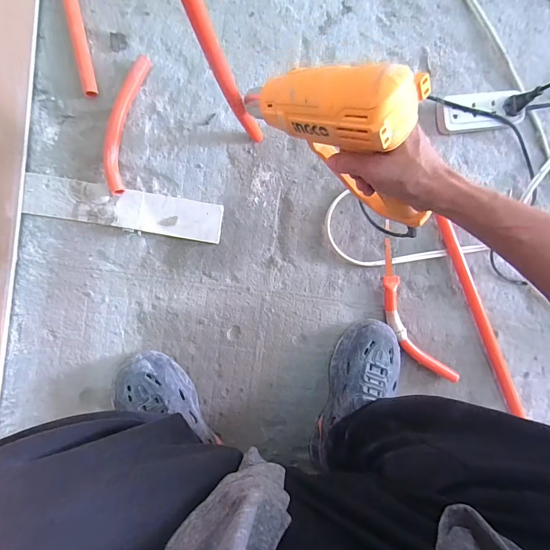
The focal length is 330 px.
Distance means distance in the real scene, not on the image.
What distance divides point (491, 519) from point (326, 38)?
679mm

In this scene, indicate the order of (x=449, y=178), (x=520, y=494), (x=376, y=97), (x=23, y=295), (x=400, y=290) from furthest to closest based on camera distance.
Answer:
(x=400, y=290) → (x=23, y=295) → (x=449, y=178) → (x=376, y=97) → (x=520, y=494)

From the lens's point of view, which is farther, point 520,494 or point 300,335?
point 300,335

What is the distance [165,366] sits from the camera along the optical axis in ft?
1.728

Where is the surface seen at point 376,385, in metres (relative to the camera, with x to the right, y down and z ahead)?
(0.167, 0.184, 0.545)

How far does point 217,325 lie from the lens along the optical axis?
0.560 m

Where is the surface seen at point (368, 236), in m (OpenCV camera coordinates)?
(0.168, -0.069, 0.600)

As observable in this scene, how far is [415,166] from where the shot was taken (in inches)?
13.05

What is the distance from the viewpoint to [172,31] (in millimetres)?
543

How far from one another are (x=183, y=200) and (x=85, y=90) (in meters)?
0.214

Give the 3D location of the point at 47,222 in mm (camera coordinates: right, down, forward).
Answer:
(-357, -81, 519)

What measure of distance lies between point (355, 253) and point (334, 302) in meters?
0.095

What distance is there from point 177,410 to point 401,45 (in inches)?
28.64

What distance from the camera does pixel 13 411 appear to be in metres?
0.522

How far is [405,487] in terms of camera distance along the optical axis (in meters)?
0.316

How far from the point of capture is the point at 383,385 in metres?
0.551

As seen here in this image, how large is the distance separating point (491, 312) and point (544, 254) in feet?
1.394

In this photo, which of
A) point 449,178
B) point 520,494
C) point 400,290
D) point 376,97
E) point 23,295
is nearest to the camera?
point 520,494

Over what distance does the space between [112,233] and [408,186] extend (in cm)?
44.0

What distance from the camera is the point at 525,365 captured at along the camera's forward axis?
670 mm

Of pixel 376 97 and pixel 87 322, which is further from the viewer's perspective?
pixel 87 322

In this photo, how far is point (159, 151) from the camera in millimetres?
542

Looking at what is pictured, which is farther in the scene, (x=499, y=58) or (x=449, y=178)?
(x=499, y=58)
